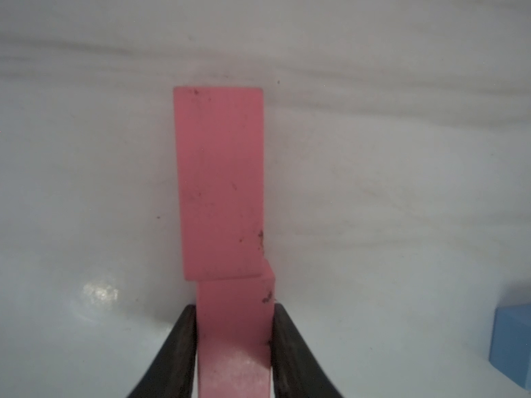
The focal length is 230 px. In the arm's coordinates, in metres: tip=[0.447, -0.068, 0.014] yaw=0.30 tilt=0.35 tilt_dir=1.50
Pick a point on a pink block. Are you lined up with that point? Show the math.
Pink block: at (234, 307)
Spot straight below the gripper: (234, 318)
Gap right in the image ≈ -0.002 m
Gap up in the image ≈ 0.014 m
Image right, in the arm's axes = (cos(yaw), sin(yaw)) = (cos(0.30), sin(0.30)) = (0.955, 0.296)
Image up, in the arm's axes = (-sin(yaw), cos(yaw)) = (-0.296, 0.955)
Move = gap right × image right + gap up × image up = -0.002 × (0.955, 0.296) + 0.014 × (-0.296, 0.955) = (-0.006, 0.013) m
Goal = tip + move = (0.447, -0.068) + (-0.006, 0.013) = (0.441, -0.055) m
Length of the move = √((-0.006)² + 0.013²) = 0.014 m
Lined up (within 0.02 m)? 0.014 < 0.02, so yes
